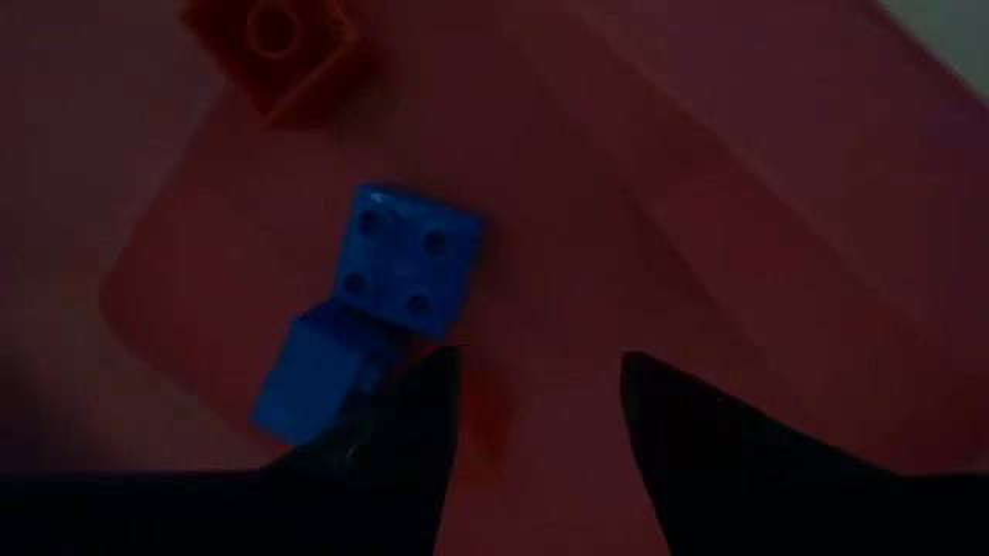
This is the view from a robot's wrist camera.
in-hand camera vertical offset from the gripper's centerline to the small blue block at (413, 238) - Up by 0.022 m
the small blue block at (413, 238) left-right offset from the jaws - Left by 0.032 m
the small blue block at (413, 238) depth along approach from fingertips - 0.023 m
